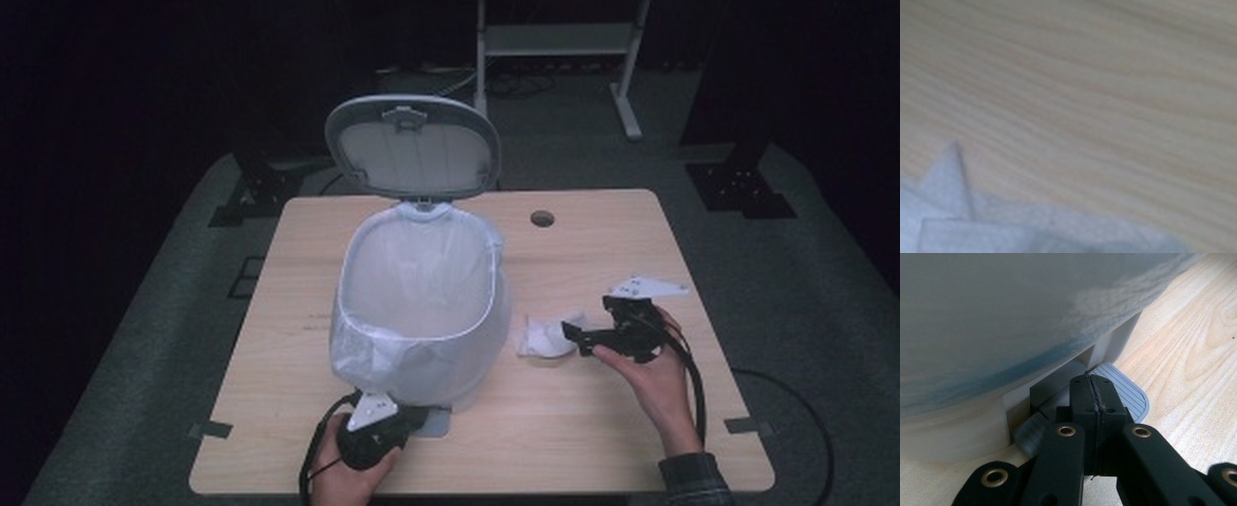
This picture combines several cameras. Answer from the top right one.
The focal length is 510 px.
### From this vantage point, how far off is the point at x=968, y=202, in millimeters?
Roughly 194 mm

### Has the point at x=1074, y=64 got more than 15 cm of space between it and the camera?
Yep

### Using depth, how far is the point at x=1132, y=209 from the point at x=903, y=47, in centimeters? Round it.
Roughly 14 cm

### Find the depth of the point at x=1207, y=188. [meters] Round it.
Roughly 0.21 m

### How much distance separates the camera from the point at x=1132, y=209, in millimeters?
Roughly 201 mm

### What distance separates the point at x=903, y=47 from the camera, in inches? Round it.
Roughly 10 in

